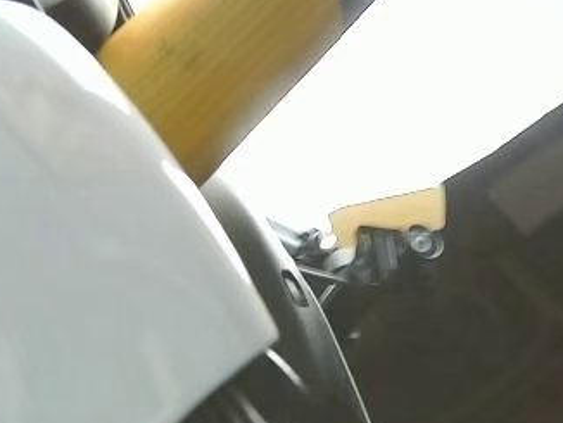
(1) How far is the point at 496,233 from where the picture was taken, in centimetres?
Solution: 198.9 cm
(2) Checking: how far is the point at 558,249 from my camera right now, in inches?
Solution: 75.7 in
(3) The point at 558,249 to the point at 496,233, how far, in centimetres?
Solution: 19.9 cm
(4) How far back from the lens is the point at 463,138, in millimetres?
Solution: 623 mm
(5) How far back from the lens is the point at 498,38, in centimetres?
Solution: 50.8 cm
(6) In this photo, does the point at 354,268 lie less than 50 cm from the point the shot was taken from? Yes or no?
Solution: yes
